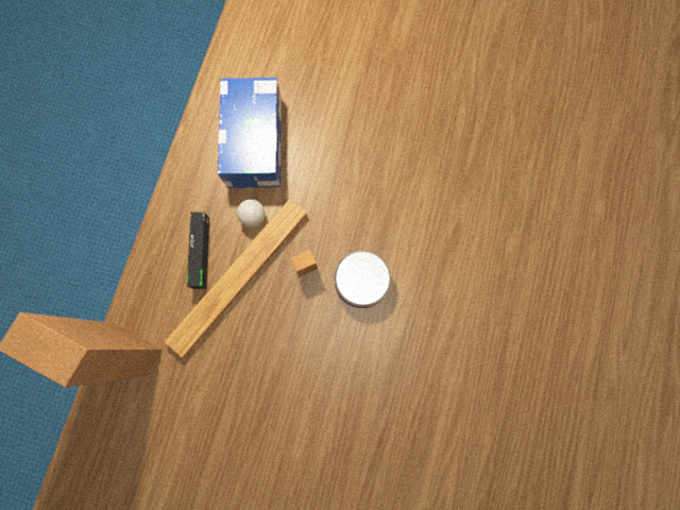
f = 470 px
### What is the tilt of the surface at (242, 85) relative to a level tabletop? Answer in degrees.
0

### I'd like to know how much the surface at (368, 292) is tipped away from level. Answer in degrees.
0

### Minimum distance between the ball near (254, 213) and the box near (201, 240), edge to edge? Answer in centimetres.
4.8

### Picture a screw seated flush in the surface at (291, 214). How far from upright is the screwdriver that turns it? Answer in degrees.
0

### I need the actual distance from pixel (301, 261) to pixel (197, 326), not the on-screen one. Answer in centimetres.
18.5

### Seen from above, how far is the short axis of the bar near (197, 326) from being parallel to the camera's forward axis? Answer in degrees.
51

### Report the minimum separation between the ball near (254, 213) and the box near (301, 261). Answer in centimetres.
7.9

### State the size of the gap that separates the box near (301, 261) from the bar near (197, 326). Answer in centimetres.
3.5

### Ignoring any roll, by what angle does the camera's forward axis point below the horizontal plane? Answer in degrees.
79

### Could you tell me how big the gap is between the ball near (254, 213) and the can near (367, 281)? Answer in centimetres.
13.6

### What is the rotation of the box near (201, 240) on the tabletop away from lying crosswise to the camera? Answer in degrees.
89

